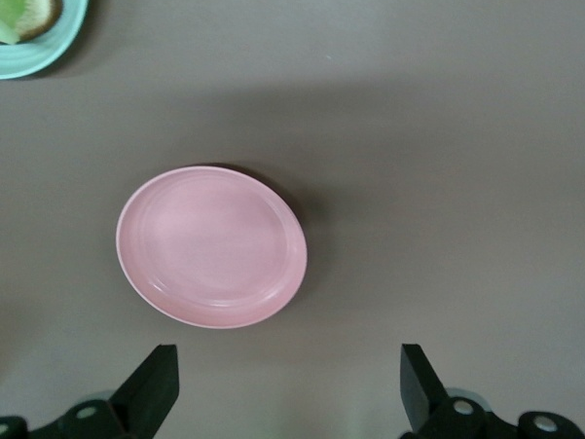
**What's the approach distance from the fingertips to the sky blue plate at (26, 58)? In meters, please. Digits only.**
0.175

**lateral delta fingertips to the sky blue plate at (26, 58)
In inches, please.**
left: 9.4

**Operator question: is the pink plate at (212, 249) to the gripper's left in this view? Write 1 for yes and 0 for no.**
1

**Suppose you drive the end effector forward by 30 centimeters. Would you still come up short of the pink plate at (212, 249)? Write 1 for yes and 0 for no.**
0

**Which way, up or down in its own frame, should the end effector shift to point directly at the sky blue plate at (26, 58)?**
up

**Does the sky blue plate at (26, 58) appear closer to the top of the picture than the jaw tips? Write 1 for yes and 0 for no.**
1

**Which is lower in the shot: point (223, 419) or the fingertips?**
point (223, 419)

